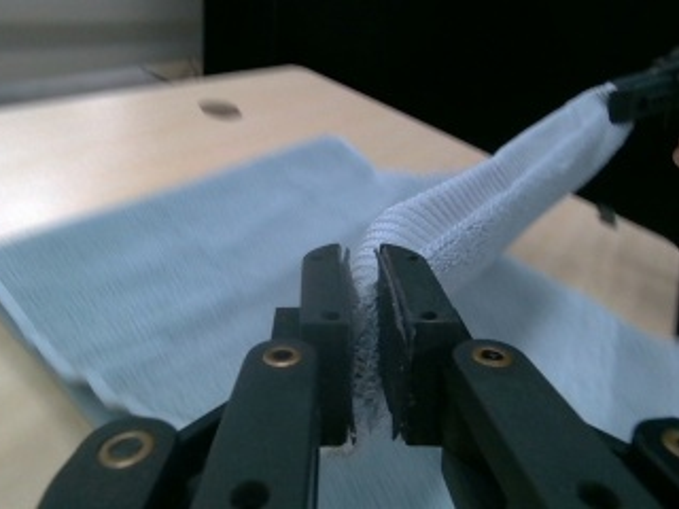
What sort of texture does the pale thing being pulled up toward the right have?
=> It has a ribbed texture with fine raised lines.
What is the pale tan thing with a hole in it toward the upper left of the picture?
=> a tabletop
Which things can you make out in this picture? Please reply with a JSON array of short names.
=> ["light blue cloth", "pale ribbed fabric", "black gripper jaws", "table"]
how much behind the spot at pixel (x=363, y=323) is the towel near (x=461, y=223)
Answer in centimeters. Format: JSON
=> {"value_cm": 6.3}
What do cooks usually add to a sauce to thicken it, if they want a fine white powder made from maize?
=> cornstarch (cornflour)
